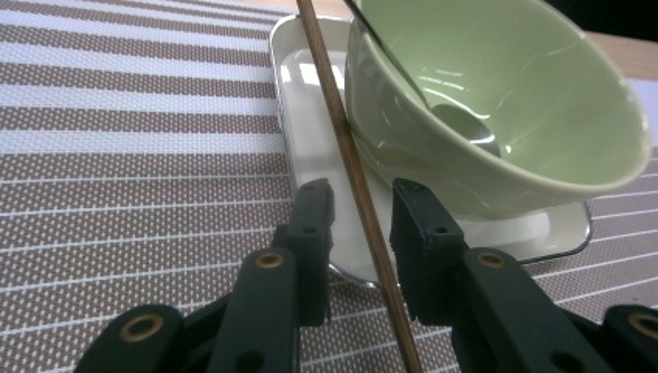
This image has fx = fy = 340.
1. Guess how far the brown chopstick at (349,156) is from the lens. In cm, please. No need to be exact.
Around 13 centimeters.
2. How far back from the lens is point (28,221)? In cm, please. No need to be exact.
Around 11 centimeters.
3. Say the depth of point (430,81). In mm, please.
Around 184 millimeters.
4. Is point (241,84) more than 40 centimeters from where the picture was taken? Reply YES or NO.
NO.
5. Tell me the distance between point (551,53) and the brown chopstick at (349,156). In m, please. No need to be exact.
Around 0.12 meters.
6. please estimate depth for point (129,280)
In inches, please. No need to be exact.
Around 4 inches.
